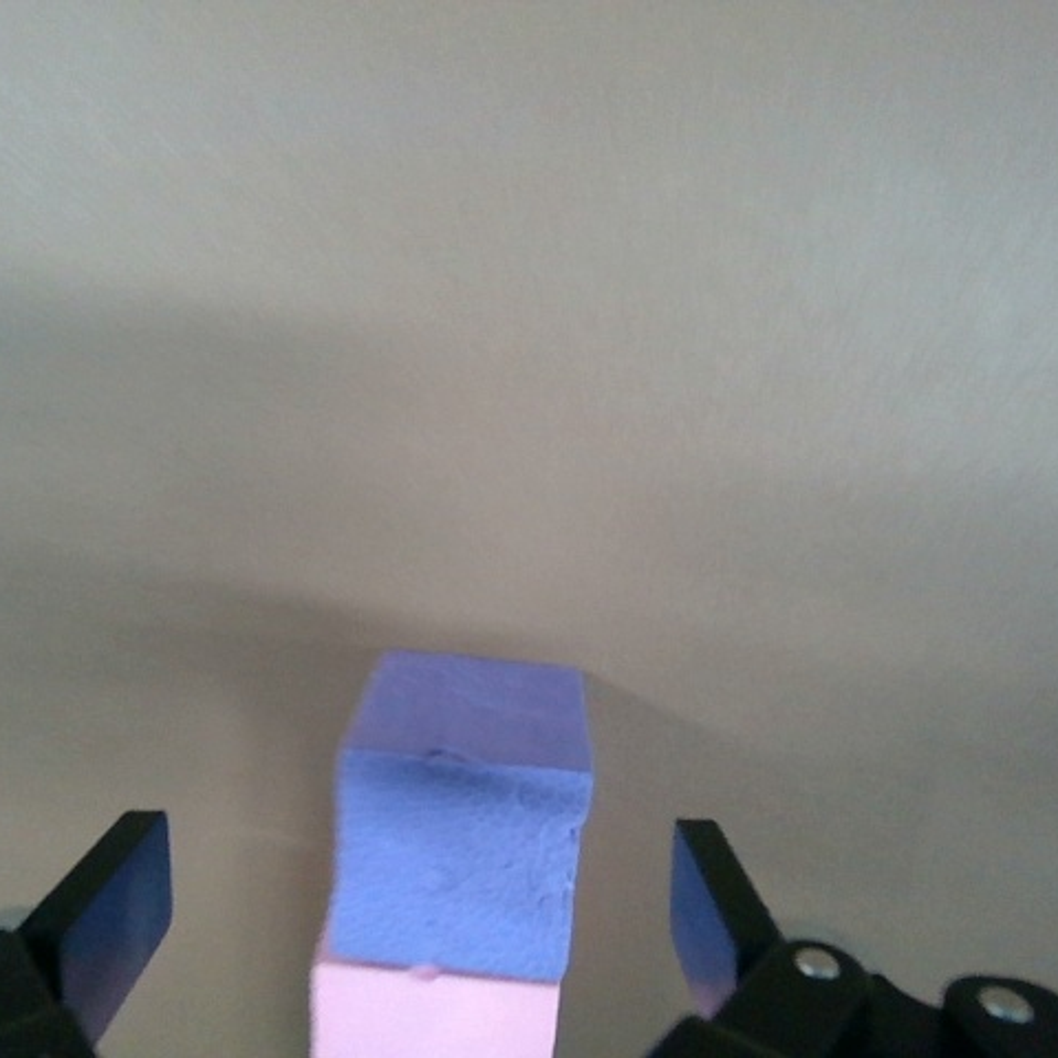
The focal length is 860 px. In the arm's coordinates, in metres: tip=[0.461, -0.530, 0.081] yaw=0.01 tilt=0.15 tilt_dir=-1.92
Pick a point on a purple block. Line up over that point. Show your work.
Purple block: pixel (463, 821)
Spot straight below the gripper: (432, 808)
Error right in the image ≈ 0.006 m
Error up in the image ≈ -0.003 m
Image right, in the arm's axes = (cos(yaw), sin(yaw)) = (cos(0.01), sin(0.01)) = (1.000, 0.010)
Image up, in the arm's axes = (-sin(yaw), cos(yaw)) = (-0.010, 1.000)
Move = error right × image right + error up × image up = 0.006 × (1.000, 0.010) + (-0.003) × (-0.010, 1.000) = (0.006, -0.003) m
Goal = tip + move = (0.461, -0.530) + (0.006, -0.003) = (0.467, -0.533) m
Length of the move = √(0.006² + (-0.003)²) = 0.007 m
Already lined up (within 0.02 m)? 0.007 < 0.02, so yes
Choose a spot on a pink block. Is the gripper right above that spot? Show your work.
Pink block: pixel (433, 1019)
Spot straight below the gripper: (432, 808)
Error right in the image ≈ -0.003 m
Error up in the image ≈ -0.055 m
Image right, in the arm's axes = (cos(yaw), sin(yaw)) = (cos(0.01), sin(0.01)) = (1.000, 0.010)
Image up, in the arm's axes = (-sin(yaw), cos(yaw)) = (-0.010, 1.000)
Move = error right × image right + error up × image up = -0.003 × (1.000, 0.010) + (-0.055) × (-0.010, 1.000) = (-0.002, -0.055) m
Goal = tip + move = (0.461, -0.530) + (-0.002, -0.055) = (0.459, -0.585) m
Length of the move = √((-0.002)² + (-0.055)²) = 0.055 m
Lined up (within 0.02 m)? 0.055 ≥ 0.02, so no
